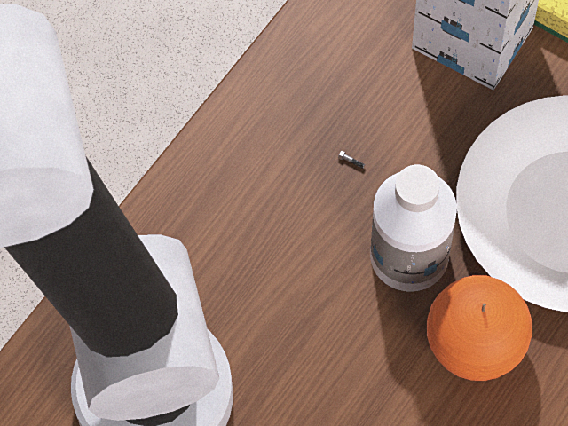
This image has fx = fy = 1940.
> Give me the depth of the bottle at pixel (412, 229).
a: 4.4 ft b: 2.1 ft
a
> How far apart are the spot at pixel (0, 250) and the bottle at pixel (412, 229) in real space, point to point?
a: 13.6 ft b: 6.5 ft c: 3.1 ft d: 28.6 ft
c
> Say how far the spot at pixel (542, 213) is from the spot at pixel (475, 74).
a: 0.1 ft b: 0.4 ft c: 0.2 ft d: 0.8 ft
b
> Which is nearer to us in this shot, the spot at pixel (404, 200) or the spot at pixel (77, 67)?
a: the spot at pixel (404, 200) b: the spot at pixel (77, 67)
a
